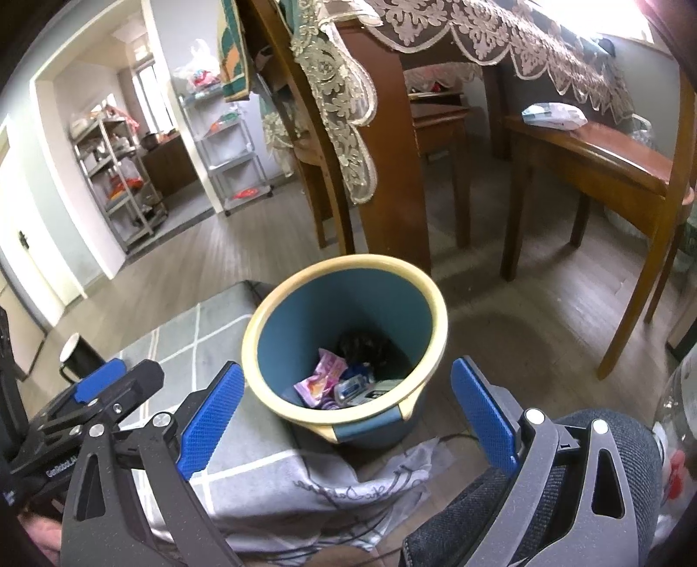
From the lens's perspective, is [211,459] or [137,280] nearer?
[211,459]

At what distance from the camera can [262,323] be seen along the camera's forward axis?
14.26 inches

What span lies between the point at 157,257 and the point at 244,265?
0.988 meters

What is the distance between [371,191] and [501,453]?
0.388 meters

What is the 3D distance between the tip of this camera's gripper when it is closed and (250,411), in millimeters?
230

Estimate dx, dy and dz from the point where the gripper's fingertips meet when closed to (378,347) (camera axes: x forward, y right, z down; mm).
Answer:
(340, 50, 68)

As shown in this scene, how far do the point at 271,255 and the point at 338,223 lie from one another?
0.513m

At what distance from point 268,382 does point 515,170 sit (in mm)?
595

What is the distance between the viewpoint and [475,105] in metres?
1.337

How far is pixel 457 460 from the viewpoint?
0.370 meters

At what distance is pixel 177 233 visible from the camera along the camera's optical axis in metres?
1.669

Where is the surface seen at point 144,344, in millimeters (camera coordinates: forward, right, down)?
(437, -433, 118)

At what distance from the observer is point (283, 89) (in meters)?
0.525

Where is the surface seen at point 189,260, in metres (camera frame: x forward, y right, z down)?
(1.242, -0.850, -0.150)

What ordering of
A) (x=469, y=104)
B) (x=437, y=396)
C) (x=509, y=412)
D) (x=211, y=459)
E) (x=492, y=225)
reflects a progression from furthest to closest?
(x=469, y=104)
(x=492, y=225)
(x=437, y=396)
(x=211, y=459)
(x=509, y=412)

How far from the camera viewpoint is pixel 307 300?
0.427 metres

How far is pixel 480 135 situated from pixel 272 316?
184.9 cm

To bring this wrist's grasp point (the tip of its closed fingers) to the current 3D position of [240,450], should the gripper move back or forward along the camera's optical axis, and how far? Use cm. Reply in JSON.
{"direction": "forward", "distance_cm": 12.1}

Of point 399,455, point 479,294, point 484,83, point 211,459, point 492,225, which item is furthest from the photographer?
point 484,83

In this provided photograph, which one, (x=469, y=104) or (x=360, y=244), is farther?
(x=469, y=104)

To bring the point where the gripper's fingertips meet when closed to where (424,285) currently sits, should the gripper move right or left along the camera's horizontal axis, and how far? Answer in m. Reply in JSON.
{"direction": "right", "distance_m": 0.094}

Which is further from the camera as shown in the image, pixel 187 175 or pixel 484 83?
pixel 187 175

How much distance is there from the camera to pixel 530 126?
1.057 ft

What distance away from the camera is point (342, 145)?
379 millimetres

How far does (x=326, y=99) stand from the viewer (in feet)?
1.050

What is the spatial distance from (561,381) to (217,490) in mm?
617

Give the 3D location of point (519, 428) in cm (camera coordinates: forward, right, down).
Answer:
(6.3, 5.3, 4.4)
